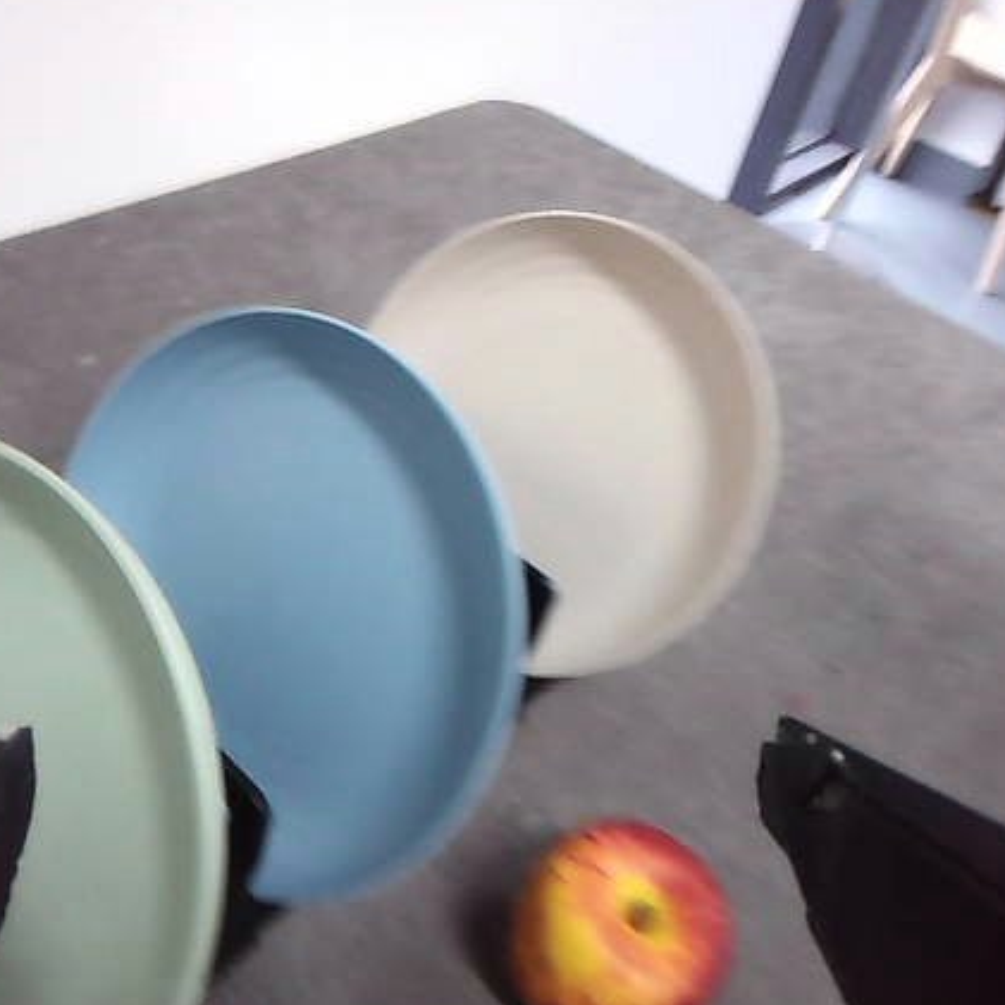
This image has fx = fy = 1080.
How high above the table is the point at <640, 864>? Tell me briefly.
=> Relative to the table, the height of the point at <640, 864> is 6.9 centimetres.
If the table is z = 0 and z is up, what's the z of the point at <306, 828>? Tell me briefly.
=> Relative to the table, the height of the point at <306, 828> is 4.2 centimetres.
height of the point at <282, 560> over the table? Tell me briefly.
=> The point at <282, 560> is 9.9 centimetres above the table.
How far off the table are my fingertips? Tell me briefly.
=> The fingertips are 27.6 centimetres off the table.
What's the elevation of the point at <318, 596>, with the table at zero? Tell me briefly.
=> Measured up from the table, the point at <318, 596> is at 9.9 centimetres.
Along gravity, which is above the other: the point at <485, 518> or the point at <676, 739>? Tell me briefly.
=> The one that's higher is the point at <485, 518>.
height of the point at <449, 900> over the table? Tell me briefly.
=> Relative to the table, the height of the point at <449, 900> is 0.0 centimetres.
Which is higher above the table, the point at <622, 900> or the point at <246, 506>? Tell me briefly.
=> The one that's higher is the point at <246, 506>.
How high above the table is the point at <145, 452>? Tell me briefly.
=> Measured up from the table, the point at <145, 452> is at 10.8 centimetres.
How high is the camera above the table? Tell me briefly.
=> The lens's height over the table is 38.6 centimetres.
